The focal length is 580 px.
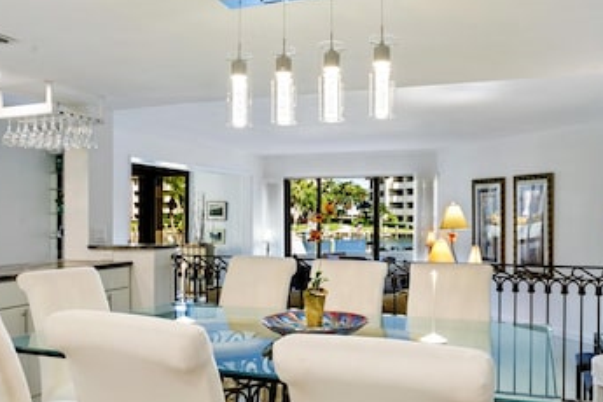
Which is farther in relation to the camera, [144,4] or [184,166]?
[184,166]

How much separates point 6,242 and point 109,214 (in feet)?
6.54

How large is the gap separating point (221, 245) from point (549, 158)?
520 centimetres

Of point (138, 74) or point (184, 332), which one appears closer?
point (184, 332)

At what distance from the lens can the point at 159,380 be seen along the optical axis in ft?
4.73

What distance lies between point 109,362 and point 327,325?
1.13 metres

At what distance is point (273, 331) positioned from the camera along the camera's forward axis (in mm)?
2479

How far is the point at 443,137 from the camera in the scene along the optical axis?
25.2ft

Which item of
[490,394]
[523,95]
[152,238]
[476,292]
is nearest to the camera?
[490,394]

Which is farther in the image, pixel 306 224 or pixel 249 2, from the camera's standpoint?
pixel 306 224

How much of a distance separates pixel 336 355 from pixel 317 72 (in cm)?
267

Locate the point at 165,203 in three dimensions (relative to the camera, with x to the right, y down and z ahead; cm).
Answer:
(-191, 5, 836)

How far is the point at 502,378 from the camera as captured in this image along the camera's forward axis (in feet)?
6.33

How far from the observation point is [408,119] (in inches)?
252

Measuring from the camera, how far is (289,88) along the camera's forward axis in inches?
92.8

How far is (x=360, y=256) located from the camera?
32.5 feet

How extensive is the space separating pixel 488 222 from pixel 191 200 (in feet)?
14.3

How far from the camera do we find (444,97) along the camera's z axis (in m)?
5.22

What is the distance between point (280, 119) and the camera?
2435 millimetres

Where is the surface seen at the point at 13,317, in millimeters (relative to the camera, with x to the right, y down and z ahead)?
(-1650, 673, 3421)

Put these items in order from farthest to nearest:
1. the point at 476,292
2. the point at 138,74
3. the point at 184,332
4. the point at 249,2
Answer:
the point at 138,74, the point at 476,292, the point at 249,2, the point at 184,332

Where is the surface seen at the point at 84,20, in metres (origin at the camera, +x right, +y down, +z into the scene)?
(-0.98, -0.82, 2.76)

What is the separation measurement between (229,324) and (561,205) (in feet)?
17.4
